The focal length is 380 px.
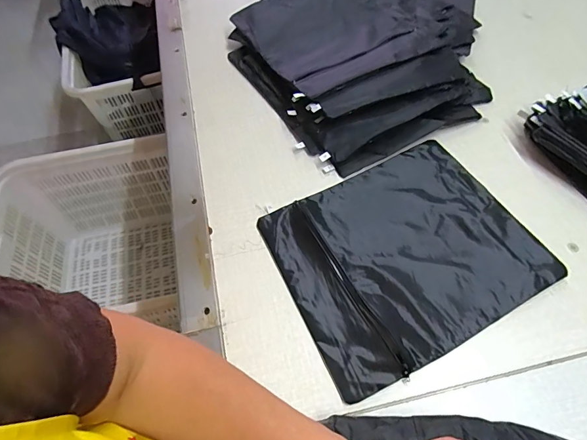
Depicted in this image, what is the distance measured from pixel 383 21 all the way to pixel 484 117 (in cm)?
27.3

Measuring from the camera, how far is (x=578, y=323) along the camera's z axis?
46.3 centimetres

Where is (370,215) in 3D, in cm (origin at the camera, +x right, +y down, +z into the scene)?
(10.8, -0.7, 54.2)

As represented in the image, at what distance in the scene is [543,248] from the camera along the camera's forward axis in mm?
502

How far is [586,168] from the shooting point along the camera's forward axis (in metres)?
0.55

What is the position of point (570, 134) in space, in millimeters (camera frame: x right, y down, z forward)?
(394, -123, 551)

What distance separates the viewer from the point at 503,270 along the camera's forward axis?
49.2cm

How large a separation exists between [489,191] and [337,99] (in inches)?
10.26

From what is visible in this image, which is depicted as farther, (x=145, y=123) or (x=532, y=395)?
(x=145, y=123)

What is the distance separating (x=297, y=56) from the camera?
69.6cm

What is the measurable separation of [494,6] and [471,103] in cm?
29.9

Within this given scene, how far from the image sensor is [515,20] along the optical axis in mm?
759

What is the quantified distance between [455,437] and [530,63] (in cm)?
66.9

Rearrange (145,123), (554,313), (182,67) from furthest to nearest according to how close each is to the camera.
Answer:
(145,123), (182,67), (554,313)

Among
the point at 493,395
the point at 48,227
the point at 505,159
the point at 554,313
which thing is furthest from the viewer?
the point at 48,227

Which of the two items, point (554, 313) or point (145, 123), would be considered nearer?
point (554, 313)

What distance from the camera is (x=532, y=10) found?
775 mm

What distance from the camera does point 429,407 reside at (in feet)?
1.39

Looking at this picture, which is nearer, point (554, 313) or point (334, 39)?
point (554, 313)

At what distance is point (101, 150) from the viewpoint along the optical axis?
47.16 inches

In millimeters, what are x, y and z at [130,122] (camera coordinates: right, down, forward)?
(-663, -395, 1535)

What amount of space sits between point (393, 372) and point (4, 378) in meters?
0.36

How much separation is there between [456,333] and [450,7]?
2.113 ft
